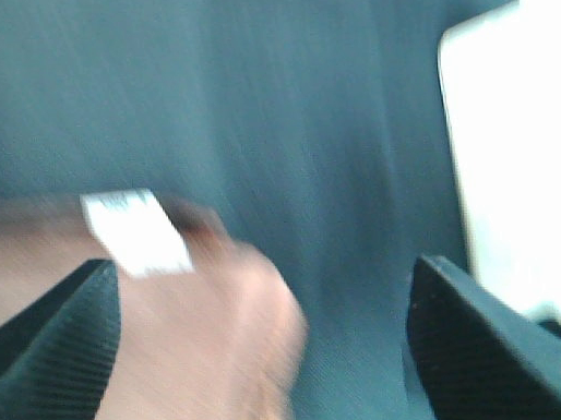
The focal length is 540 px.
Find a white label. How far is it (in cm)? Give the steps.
Pixel: (135, 230)
Endpoints: (108, 192), (161, 273)
Span in pixels = √((161 − 108)² + (273 − 192)²) = 97 px
True span ≈ 4.5 cm
Depth = focal length × true span / span in pixels = 540 × 4.5 / 97 = 25.1 cm
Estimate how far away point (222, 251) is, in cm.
27.7
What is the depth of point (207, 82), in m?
0.29
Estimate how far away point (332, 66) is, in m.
0.37
